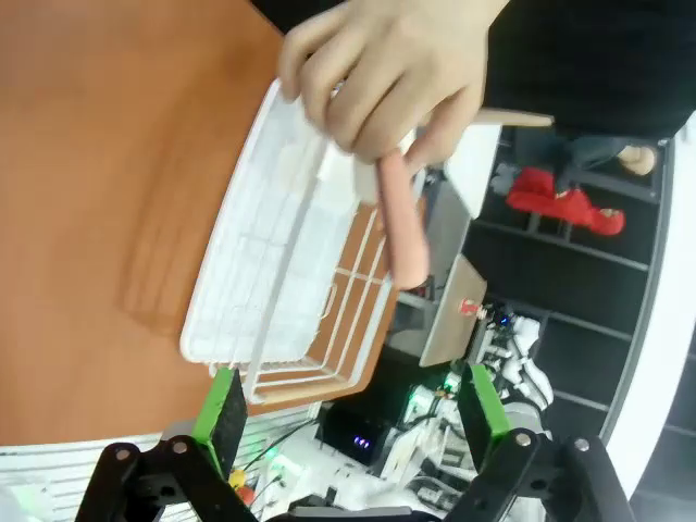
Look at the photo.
**Question:** Does the camera see the spot at (381, 44) from a shorter distance than the spot at (620, 236)?
**Answer:** Yes

**Question:** Does the camera see the spot at (468, 233) from a shorter distance than the spot at (547, 289)?
**Answer:** No

**Question:** Does the camera see the spot at (30, 86) from a shorter distance than the spot at (70, 108)?
**Answer:** Yes

**Question:** What distance separates the spot at (614, 344) from the camera? No need to be exact.
**Answer:** In camera coordinates, the spot at (614, 344) has a depth of 372 centimeters.

**Question:** Please estimate how far the spot at (468, 233) lies from the spot at (381, 44). No need to be exact.
**Answer:** A string stretched from the spot at (468, 233) to the spot at (381, 44) would measure 518 centimeters.

